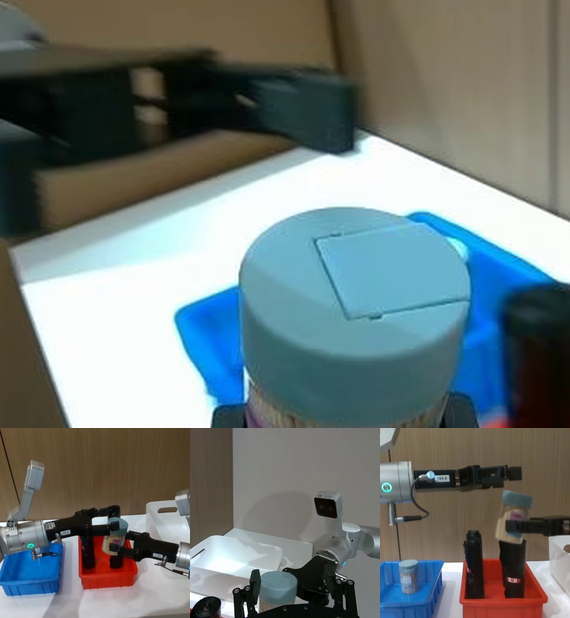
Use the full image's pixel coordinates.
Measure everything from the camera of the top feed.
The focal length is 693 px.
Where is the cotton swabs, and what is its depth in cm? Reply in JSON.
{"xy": [353, 367], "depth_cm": 12.1}
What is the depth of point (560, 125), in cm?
66.1
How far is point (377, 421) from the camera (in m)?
0.130
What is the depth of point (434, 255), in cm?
14.1
